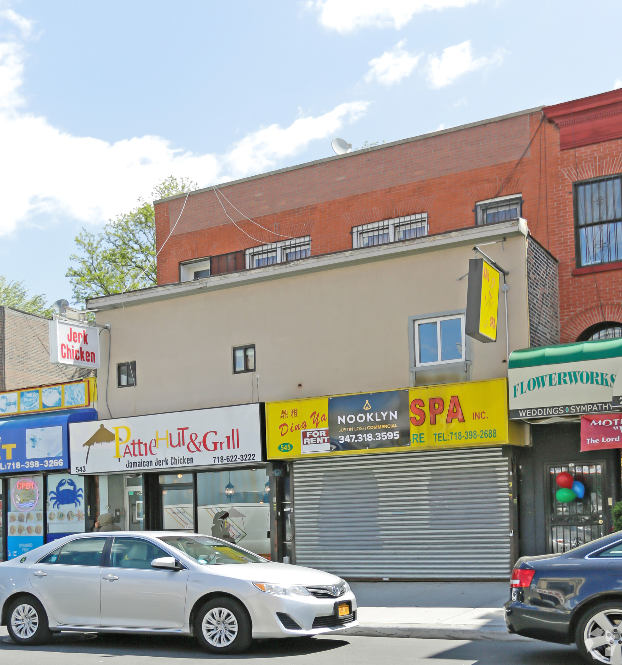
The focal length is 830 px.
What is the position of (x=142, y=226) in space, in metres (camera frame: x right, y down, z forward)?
(-7.56, -4.76, 37.22)

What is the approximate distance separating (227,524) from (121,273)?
2112cm

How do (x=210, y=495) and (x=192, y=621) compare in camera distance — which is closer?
(x=192, y=621)

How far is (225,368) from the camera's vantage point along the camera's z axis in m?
17.9

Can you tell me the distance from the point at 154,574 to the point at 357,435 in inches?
249

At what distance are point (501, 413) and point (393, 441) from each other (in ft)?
6.80

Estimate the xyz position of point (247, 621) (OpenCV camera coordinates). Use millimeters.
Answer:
(-718, 3237, 9297)

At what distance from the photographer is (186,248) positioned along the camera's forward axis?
2231 cm

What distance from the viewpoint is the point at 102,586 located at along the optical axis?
1016cm

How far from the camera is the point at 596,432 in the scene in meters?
13.7

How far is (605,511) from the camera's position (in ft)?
46.9

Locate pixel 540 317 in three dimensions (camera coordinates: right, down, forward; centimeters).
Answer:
(428, -29, 1545)

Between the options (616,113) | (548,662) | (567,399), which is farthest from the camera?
(616,113)

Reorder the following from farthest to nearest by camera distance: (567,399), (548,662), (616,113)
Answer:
(616,113), (567,399), (548,662)

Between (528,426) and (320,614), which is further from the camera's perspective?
(528,426)

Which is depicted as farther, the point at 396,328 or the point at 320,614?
the point at 396,328

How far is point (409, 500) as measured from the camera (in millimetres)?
15508

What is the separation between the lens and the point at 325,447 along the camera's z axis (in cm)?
1595

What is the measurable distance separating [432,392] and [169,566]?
661cm

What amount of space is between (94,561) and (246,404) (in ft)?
22.0

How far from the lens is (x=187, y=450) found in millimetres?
17484

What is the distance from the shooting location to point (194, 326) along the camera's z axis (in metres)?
18.5

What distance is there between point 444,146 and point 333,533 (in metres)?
8.91
